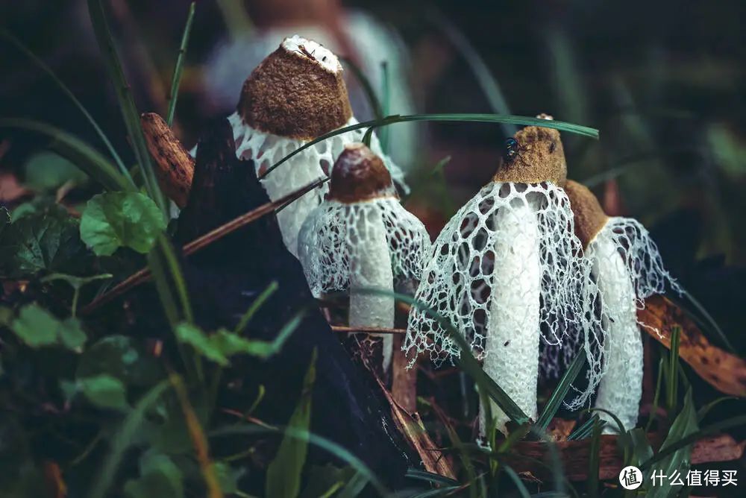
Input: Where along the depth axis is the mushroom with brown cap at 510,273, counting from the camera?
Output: 45.0 cm.
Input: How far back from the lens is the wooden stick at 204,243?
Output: 42.2 cm.
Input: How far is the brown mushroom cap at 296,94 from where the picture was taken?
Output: 47.2 cm.
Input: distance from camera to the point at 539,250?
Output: 45.7 cm.
